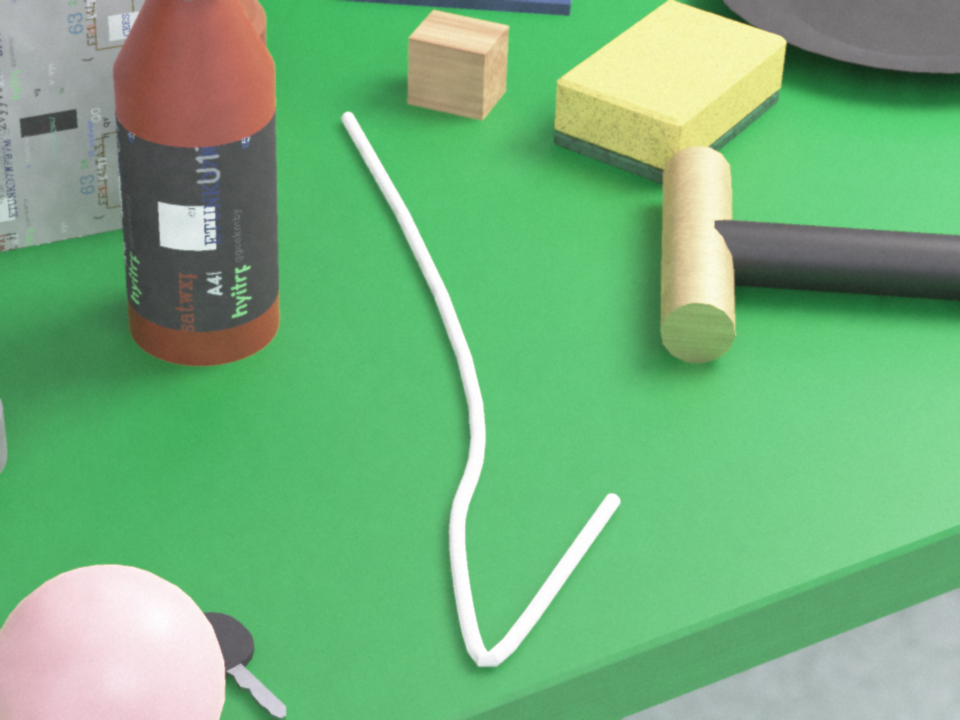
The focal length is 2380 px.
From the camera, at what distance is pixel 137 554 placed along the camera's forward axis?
770mm

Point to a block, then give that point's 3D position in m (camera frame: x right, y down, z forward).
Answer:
(457,65), at (-0.009, -0.123, 0.993)

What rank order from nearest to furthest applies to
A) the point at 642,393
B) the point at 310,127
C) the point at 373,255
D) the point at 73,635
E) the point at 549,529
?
the point at 73,635, the point at 549,529, the point at 642,393, the point at 373,255, the point at 310,127

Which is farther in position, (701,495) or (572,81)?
(572,81)

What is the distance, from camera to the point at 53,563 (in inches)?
30.10

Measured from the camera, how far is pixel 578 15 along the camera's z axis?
3.557ft

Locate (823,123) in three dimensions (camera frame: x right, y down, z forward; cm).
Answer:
(14.6, -10.0, 101.2)

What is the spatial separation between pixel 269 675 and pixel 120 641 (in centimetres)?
9.0

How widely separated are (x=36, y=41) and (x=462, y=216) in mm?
182

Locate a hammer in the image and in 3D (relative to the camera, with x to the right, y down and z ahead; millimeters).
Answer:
(773, 258), at (110, -38, 890)

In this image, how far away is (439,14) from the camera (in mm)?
1013

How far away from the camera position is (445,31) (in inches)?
39.40

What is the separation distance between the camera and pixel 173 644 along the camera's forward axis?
65.1cm

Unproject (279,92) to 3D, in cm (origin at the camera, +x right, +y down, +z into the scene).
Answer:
(-8.6, -11.4, 101.7)

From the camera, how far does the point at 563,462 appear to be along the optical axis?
32.14 inches

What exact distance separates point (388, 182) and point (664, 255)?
0.409 ft

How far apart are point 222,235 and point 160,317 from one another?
0.140 ft

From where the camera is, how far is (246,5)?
100.6 centimetres

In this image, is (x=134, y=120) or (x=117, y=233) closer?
(x=134, y=120)
